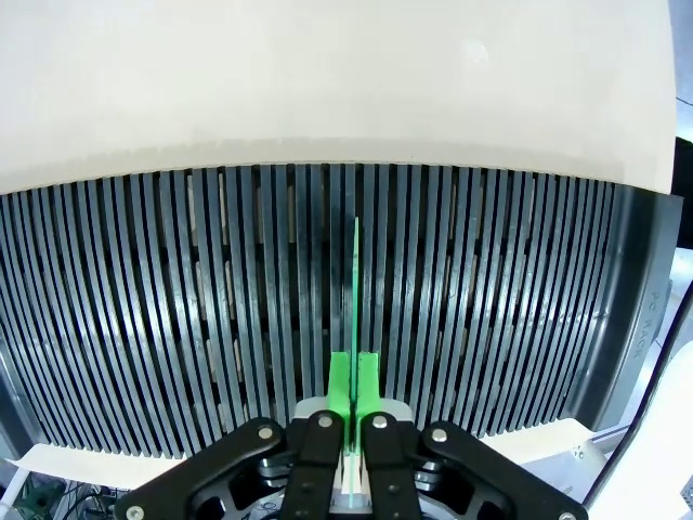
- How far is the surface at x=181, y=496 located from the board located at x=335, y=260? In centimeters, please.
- 13.2 centimeters
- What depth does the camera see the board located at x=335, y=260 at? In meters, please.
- 0.187 meters
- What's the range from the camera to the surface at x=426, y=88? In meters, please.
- 0.186 meters
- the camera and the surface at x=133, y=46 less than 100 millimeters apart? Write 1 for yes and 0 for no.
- 0
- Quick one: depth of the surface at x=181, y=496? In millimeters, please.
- 73 millimeters
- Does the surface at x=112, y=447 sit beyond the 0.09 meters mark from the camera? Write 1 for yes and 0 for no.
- 1
